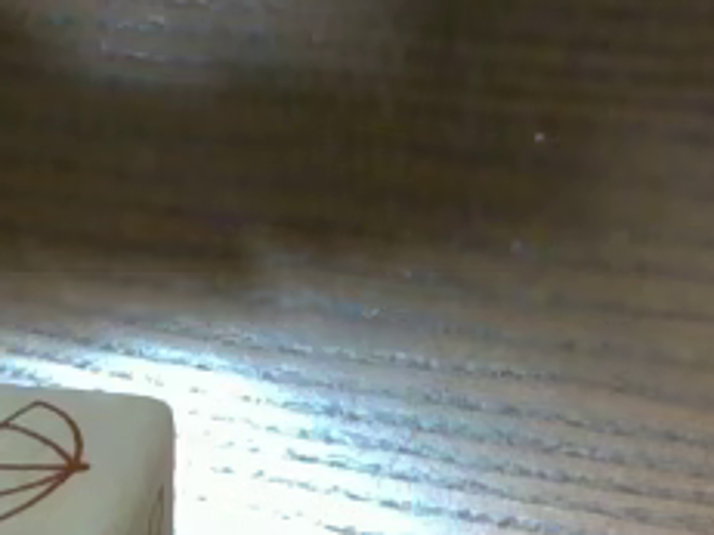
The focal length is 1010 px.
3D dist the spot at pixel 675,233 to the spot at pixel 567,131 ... 1.8 centimeters.
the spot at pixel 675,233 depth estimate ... 13.1 centimeters.
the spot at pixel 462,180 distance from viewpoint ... 13.0 centimeters.
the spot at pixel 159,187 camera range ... 13.1 centimeters.
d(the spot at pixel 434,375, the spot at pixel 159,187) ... 4.4 centimeters.
